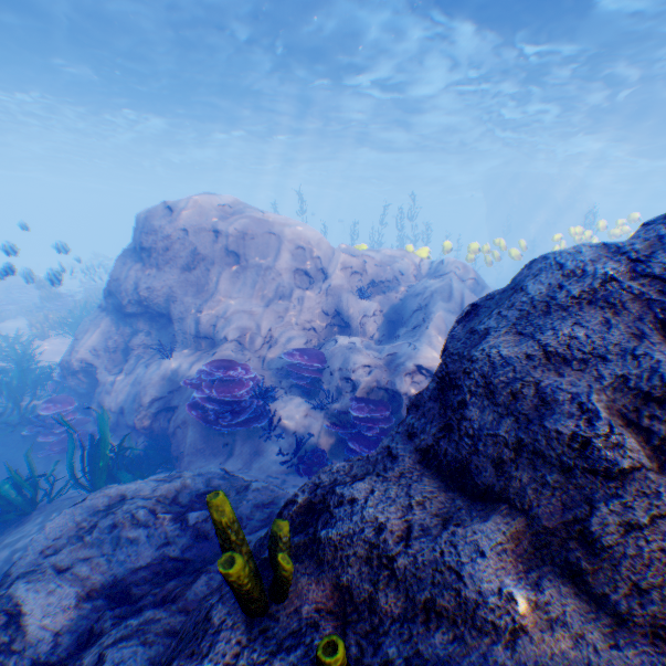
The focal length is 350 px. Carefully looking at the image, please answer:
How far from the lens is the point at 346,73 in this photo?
715 inches

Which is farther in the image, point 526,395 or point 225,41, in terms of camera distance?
point 225,41

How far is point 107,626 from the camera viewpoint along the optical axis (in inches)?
107

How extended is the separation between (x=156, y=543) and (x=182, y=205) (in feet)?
27.8

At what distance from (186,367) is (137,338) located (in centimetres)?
277

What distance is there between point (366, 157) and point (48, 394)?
33.4m

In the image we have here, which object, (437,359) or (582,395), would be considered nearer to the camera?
(582,395)

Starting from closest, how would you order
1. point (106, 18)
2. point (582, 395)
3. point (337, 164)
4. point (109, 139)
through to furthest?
point (582, 395) < point (106, 18) < point (109, 139) < point (337, 164)

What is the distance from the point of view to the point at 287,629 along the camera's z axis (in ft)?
5.84

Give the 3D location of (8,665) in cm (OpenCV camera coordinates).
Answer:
(-240, 246, 259)

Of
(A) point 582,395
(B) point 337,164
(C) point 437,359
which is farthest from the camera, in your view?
(B) point 337,164

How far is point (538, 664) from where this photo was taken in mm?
1504

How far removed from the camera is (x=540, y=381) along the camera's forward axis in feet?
6.40

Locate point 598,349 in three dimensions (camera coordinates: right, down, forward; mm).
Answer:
(1490, 96, 1957)

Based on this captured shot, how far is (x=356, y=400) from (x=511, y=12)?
15.5 meters

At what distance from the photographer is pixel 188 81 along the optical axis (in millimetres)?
19969

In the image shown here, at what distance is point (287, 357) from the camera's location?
7773 millimetres

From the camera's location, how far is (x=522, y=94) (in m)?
19.5

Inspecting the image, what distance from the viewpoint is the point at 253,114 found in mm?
24719

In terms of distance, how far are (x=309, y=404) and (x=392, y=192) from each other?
58.0m

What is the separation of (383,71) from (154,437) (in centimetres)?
1925

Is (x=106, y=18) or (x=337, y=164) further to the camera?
(x=337, y=164)

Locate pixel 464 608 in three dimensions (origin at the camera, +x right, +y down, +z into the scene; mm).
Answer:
(632, 1324, 1654)
